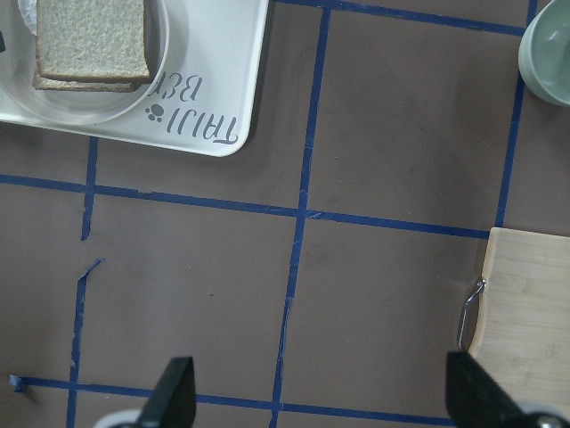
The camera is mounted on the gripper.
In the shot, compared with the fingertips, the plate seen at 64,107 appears higher.
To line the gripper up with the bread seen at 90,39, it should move 21.2 centimetres to the left and 21.1 centimetres up.
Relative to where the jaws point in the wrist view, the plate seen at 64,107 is 15.0 centimetres up.
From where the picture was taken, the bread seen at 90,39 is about 41.6 centimetres away.
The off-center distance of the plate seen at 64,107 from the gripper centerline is 26.3 centimetres to the left.
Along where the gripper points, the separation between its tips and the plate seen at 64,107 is 31.8 centimetres.
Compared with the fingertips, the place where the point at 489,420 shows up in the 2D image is lower.
